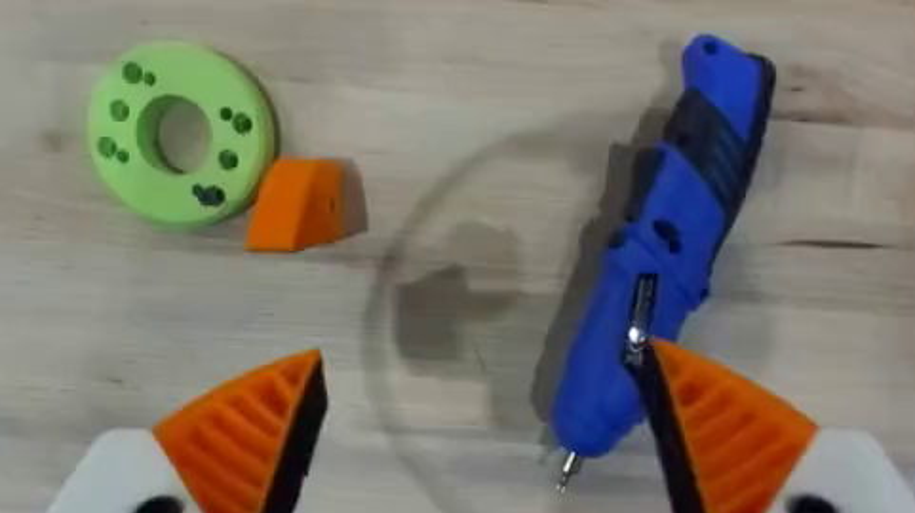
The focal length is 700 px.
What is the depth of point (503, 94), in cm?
35.2
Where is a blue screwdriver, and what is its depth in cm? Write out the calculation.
Pixel: (691, 179)
Edge pixels: (606, 251), (709, 290)
Span in the image = √((709 - 606)² + (290 - 251)²) = 110 px
Actual span ≈ 5.3 cm
Depth = focal length · actual span / span in the image = 700 · 5.3 / 110 = 33.7 cm
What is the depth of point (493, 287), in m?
0.370
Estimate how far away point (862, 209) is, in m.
0.355
